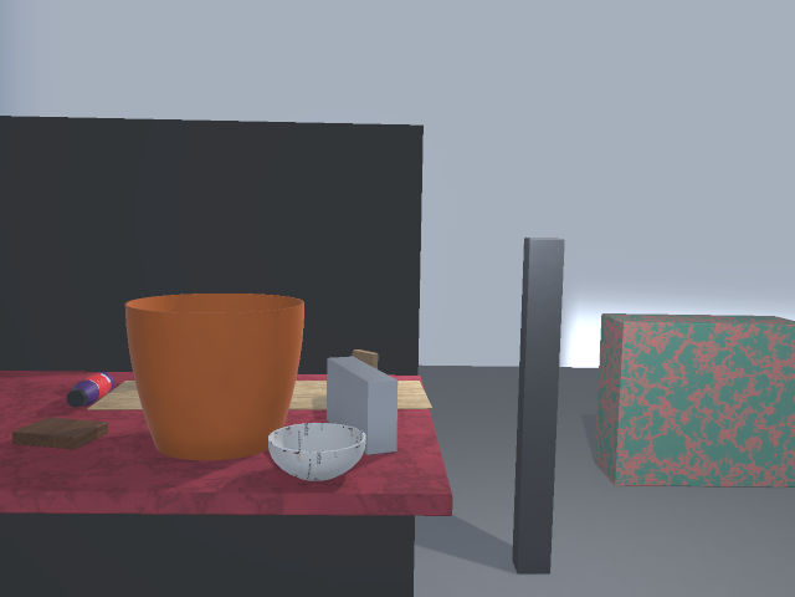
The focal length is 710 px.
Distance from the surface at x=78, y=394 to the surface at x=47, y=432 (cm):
17.7 cm
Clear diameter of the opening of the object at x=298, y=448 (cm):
12.3 cm
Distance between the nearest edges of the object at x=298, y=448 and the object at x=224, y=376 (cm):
4.0 cm
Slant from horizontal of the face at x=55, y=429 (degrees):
1°
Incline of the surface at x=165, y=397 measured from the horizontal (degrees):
79°
